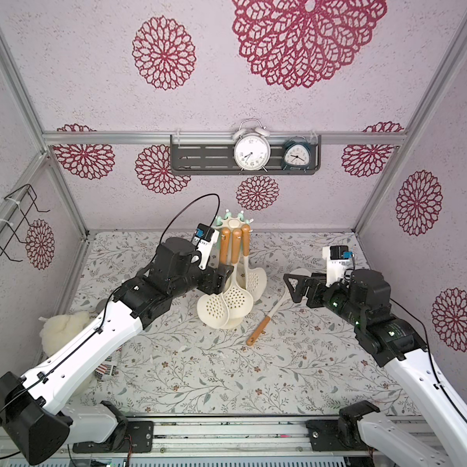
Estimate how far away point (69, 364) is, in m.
0.426
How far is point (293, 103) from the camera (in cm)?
88.2
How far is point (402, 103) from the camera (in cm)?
88.5
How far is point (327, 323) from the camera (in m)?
0.969
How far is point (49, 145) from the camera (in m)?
0.953
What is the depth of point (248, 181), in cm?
111.1
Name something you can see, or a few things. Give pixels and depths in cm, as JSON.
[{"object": "dark green alarm clock", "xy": [297, 155], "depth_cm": 91.5}, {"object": "white alarm clock", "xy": [252, 149], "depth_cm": 88.9}]
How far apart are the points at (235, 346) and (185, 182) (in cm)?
62.6
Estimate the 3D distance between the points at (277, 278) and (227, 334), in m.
0.302
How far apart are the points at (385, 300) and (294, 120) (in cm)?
65.1
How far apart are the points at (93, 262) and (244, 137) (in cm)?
72.4
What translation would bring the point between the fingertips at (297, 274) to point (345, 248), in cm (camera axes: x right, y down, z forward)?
7.0, -6.1, -10.8
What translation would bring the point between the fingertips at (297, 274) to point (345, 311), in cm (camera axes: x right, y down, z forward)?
5.3, 6.8, -14.4
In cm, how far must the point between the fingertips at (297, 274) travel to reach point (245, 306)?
21.8
